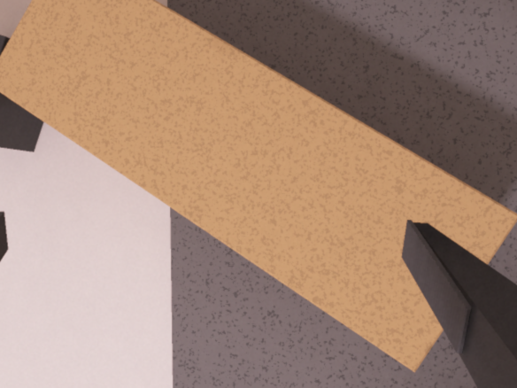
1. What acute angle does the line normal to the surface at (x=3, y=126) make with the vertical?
around 90 degrees
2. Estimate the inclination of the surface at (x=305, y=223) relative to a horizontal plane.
around 0 degrees
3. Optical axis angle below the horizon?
around 80 degrees
